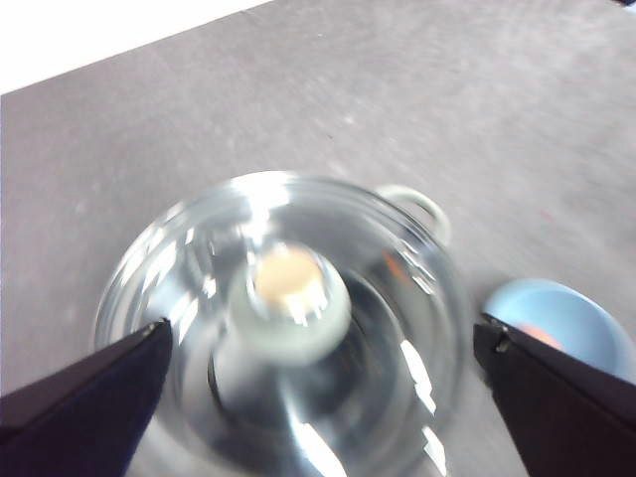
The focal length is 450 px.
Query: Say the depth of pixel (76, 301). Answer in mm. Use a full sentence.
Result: The distance between the lens and pixel (76, 301) is 438 mm.
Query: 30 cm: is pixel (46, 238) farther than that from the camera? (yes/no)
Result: Yes
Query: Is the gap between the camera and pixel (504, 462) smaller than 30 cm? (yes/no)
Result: No
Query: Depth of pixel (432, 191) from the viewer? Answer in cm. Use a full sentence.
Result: Relative to the camera, pixel (432, 191) sits at a depth of 52.5 cm.
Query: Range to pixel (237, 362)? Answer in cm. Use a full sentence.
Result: Pixel (237, 362) sits 37.6 cm from the camera.
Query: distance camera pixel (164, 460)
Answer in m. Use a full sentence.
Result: Seen from the camera, pixel (164, 460) lies at a depth of 0.247 m.
